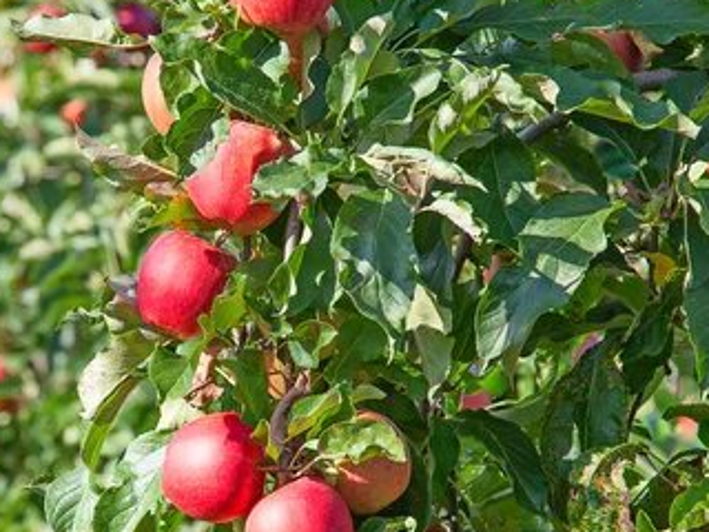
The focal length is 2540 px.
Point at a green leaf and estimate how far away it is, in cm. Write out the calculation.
Position in the image: (583, 415)
Edges: (557, 510), (612, 344)
Apparent size = √((612 − 557)² + (510 − 344)²) = 175 px
True size ≈ 10.3 cm
Depth = focal length × true size ÷ apparent size = 2540 × 10.3 ÷ 175 = 149.5 cm
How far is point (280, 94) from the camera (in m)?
1.428
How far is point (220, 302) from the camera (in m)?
1.392
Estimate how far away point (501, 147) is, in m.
1.438
